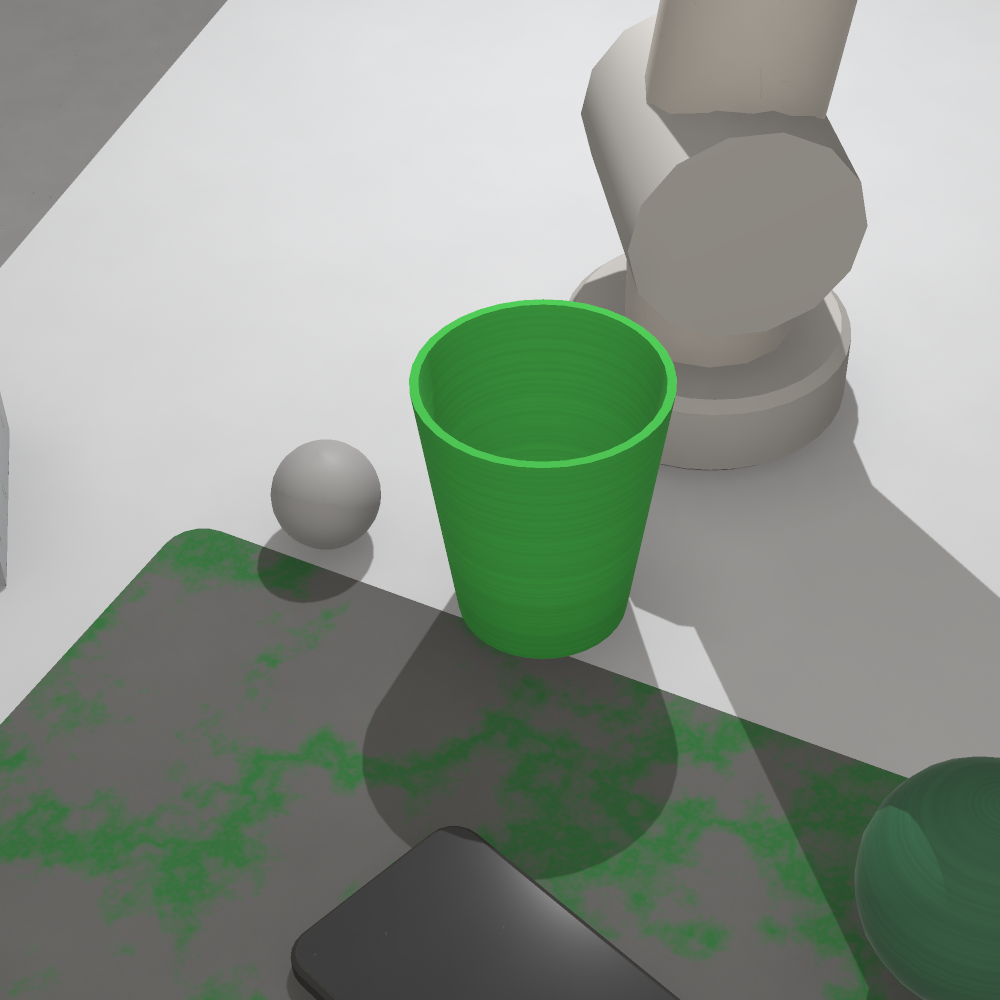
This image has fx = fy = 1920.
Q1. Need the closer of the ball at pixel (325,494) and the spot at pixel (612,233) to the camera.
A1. ball at pixel (325,494)

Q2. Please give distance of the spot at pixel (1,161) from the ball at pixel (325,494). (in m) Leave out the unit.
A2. 1.757

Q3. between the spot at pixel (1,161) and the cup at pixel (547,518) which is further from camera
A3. spot at pixel (1,161)

